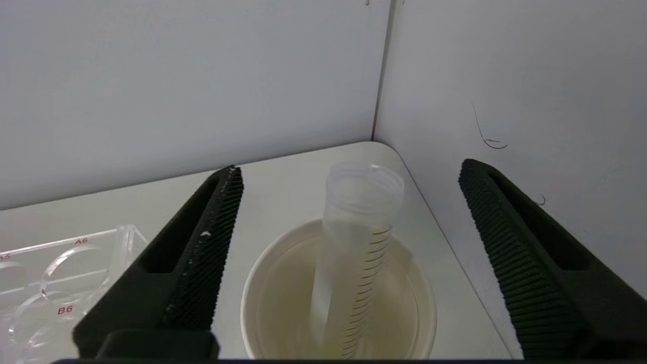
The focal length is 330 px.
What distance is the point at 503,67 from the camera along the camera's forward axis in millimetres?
155

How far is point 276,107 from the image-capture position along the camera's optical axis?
0.928 ft

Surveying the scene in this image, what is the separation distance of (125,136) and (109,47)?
0.07 metres

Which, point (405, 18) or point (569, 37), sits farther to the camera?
point (405, 18)

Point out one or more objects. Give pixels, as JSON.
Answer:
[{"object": "empty clear tube", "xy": [361, 227]}]

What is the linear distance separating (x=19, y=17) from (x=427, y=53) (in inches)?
9.57

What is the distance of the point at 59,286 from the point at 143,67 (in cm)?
14.7

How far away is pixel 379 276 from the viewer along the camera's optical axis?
146 mm

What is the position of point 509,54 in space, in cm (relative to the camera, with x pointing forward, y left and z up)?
(15.0, -8.4, 6.0)

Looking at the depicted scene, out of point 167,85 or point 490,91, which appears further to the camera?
point 167,85

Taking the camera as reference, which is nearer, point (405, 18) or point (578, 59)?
point (578, 59)

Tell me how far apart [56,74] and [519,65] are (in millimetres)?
272

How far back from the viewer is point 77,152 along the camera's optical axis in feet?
0.86

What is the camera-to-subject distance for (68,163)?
267mm

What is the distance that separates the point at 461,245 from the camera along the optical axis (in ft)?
0.75

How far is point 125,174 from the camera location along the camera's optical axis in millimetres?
289

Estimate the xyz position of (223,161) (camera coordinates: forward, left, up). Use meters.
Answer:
(0.309, 0.097, 0.024)

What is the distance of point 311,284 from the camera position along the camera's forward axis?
155 mm
